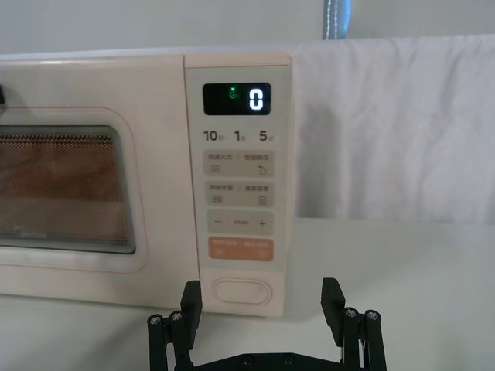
- Give the true size of the springy pill-shaped button at pixel (242,291) along its longest axis.
[a] 5.7 cm [b] 9.6 cm [c] 27.3 cm [d] 16.2 cm
- a
